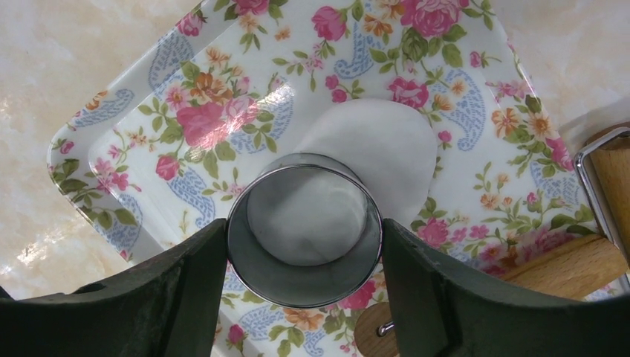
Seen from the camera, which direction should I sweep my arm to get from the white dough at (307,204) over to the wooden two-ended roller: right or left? right
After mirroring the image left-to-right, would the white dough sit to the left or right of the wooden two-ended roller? right
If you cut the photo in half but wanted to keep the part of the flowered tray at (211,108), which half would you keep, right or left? left
